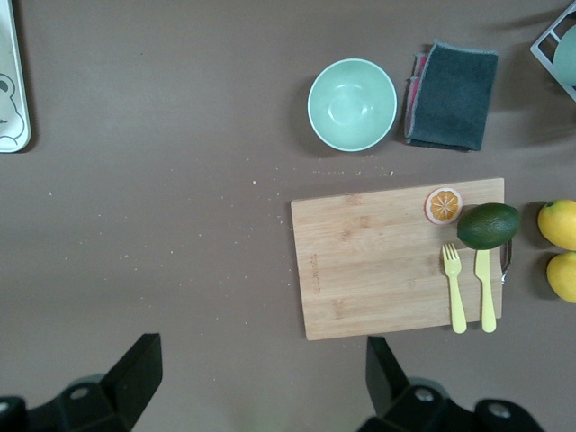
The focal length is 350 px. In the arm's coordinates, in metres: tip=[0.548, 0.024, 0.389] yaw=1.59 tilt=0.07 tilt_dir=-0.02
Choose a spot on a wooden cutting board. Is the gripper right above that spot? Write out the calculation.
Wooden cutting board: at (371, 267)
Spot straight below the gripper: (281, 209)
Gap right in the picture ≈ 0.141 m
Gap up in the picture ≈ -0.094 m
Picture right, in the arm's axes = (cos(yaw), sin(yaw)) = (cos(1.59), sin(1.59)) = (-0.019, 1.000)
Picture up, in the arm's axes = (-sin(yaw), cos(yaw)) = (-1.000, -0.019)
Move = gap right × picture right + gap up × picture up = 0.141 × (-0.019, 1.000) + (-0.094) × (-1.000, -0.019) = (0.091, 0.143) m
New position = tip + move = (0.548, 0.024) + (0.091, 0.143) = (0.639, 0.167) m
Length of the move = √(0.091² + 0.143²) = 0.169 m
Lined up (within 0.02 m)? 0.169 ≥ 0.02, so no
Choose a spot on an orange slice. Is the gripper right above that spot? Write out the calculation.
Orange slice: at (445, 202)
Spot straight below the gripper: (281, 209)
Gap right in the picture ≈ 0.250 m
Gap up in the picture ≈ 0.009 m
Picture right, in the arm's axes = (cos(yaw), sin(yaw)) = (cos(1.59), sin(1.59)) = (-0.019, 1.000)
Picture up, in the arm's axes = (-sin(yaw), cos(yaw)) = (-1.000, -0.019)
Move = gap right × picture right + gap up × picture up = 0.250 × (-0.019, 1.000) + 0.009 × (-1.000, -0.019) = (-0.014, 0.250) m
New position = tip + move = (0.548, 0.024) + (-0.014, 0.250) = (0.534, 0.274) m
Length of the move = √((-0.014)² + 0.250²) = 0.250 m
Lined up (within 0.02 m)? 0.250 ≥ 0.02, so no
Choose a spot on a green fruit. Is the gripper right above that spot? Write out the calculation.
Green fruit: at (490, 224)
Spot straight below the gripper: (281, 209)
Gap right in the picture ≈ 0.293 m
Gap up in the picture ≈ -0.014 m
Picture right, in the arm's axes = (cos(yaw), sin(yaw)) = (cos(1.59), sin(1.59)) = (-0.019, 1.000)
Picture up, in the arm's axes = (-sin(yaw), cos(yaw)) = (-1.000, -0.019)
Move = gap right × picture right + gap up × picture up = 0.293 × (-0.019, 1.000) + (-0.014) × (-1.000, -0.019) = (0.008, 0.293) m
New position = tip + move = (0.548, 0.024) + (0.008, 0.293) = (0.556, 0.317) m
Length of the move = √(0.008² + 0.293²) = 0.293 m
Lined up (within 0.02 m)? 0.293 ≥ 0.02, so no
